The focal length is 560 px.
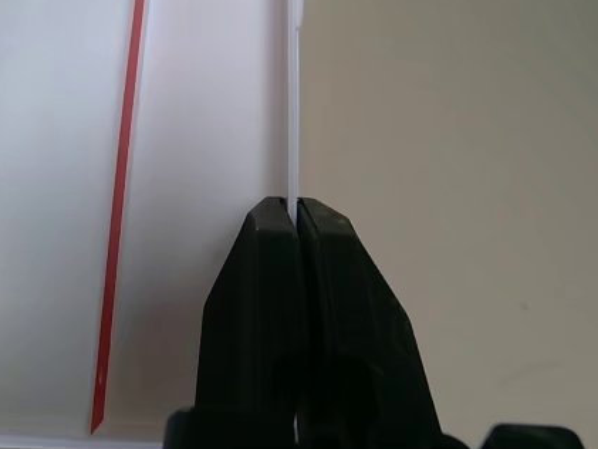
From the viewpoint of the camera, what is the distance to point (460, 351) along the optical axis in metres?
0.132

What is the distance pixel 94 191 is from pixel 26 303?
0.094 ft

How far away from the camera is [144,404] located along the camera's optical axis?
118mm

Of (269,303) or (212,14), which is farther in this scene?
(212,14)

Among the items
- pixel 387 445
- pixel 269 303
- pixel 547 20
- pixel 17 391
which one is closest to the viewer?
pixel 387 445

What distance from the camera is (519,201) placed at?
14.3 centimetres

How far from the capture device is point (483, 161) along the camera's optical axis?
0.145m

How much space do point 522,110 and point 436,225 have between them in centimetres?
4.0

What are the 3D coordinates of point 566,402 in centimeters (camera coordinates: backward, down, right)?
(-13.0, 3.9, 5.8)

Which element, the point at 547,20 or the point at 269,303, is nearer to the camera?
the point at 269,303

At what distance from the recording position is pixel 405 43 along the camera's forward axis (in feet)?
0.502

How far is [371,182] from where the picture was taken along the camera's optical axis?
0.142 meters

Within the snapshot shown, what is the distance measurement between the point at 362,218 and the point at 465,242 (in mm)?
25

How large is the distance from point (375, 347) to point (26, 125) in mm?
94

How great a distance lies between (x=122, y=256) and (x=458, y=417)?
83 millimetres

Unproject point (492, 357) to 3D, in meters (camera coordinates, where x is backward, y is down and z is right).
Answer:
(-0.132, 0.030, 0.043)

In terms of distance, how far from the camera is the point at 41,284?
11.8 cm

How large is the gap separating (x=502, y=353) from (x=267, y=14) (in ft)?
0.329

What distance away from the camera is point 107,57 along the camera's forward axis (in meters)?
0.129

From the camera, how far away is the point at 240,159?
13.4 cm

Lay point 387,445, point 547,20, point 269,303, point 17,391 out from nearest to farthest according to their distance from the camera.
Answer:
point 387,445 < point 269,303 < point 17,391 < point 547,20

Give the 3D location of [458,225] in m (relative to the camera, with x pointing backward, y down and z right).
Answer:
(-0.140, 0.000, 0.038)
